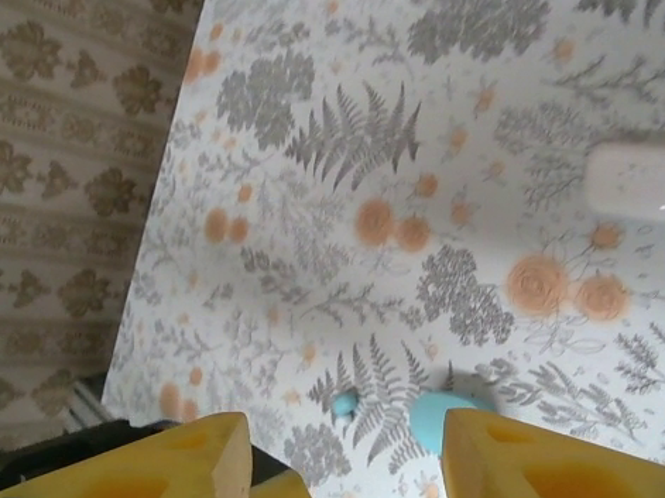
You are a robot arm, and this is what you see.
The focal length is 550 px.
Guess how far the spot at x=340, y=295 is from the lens.
[A] 0.22 meters [B] 0.10 meters [C] 0.48 meters
[C]
is the spot at x=650, y=141 more distant from the lens than the spot at x=177, y=182
[A] Yes [B] No
[B]
What's the distance from my viewpoint to the spot at x=355, y=52?
[A] 0.50 meters [B] 0.28 meters
[A]
So how far is the spot at x=640, y=433 from the spot at x=37, y=383?
[A] 0.71 meters [B] 0.44 meters
[A]
